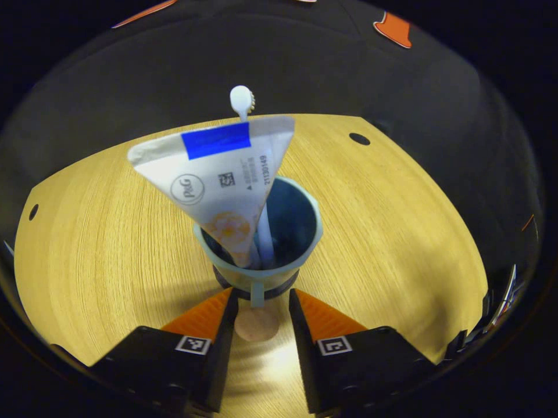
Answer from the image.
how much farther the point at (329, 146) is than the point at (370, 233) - 116 millimeters
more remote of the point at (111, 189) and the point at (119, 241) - The point at (111, 189)
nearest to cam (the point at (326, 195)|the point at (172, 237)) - The point at (172, 237)
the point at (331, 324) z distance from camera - 84 millimeters
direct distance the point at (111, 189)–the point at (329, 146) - 454 millimeters
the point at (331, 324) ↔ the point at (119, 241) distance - 288 millimeters
